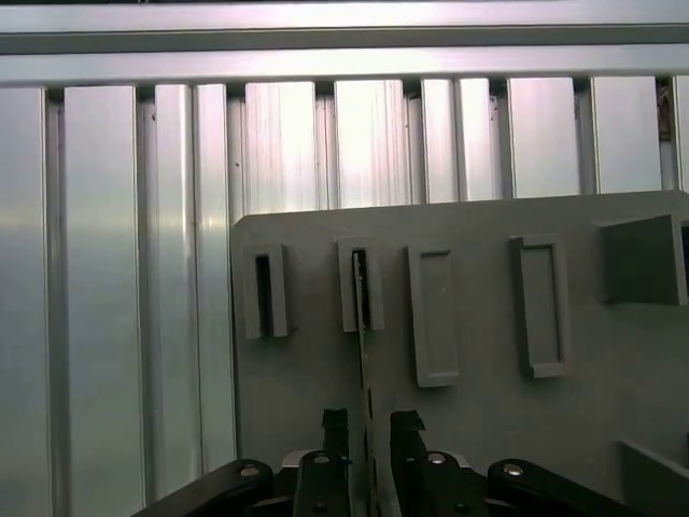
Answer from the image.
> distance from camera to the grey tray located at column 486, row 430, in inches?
7.1 in
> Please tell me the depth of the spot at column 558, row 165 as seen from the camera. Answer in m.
0.194 m
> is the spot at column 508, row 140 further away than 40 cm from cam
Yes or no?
no
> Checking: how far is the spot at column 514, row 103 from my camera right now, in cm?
19.5 cm
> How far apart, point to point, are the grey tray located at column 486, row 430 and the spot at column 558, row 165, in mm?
123 mm
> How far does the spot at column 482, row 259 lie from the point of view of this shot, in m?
0.183 m
